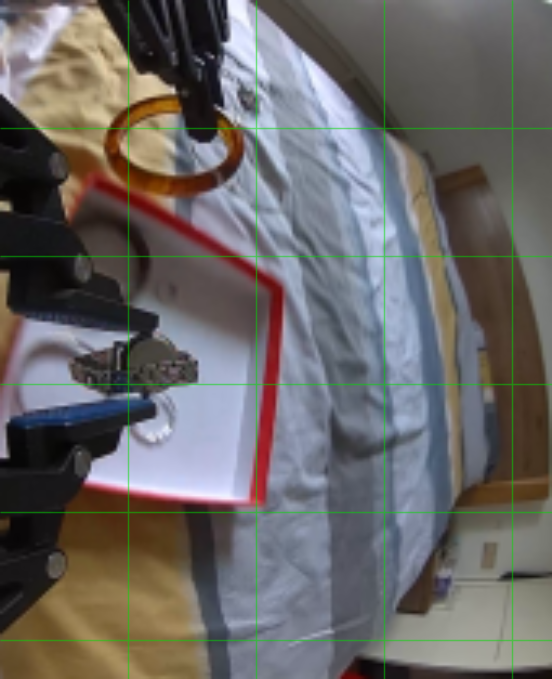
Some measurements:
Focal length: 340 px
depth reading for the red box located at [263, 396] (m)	0.295
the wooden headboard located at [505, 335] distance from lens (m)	1.478
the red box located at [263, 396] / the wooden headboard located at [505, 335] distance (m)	1.695
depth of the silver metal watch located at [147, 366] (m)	0.114
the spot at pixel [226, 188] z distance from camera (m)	0.364
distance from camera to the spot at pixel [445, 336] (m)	1.240
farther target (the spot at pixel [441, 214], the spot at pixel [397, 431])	spot at pixel [441, 214]
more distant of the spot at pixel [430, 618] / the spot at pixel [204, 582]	spot at pixel [430, 618]
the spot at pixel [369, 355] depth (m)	0.563
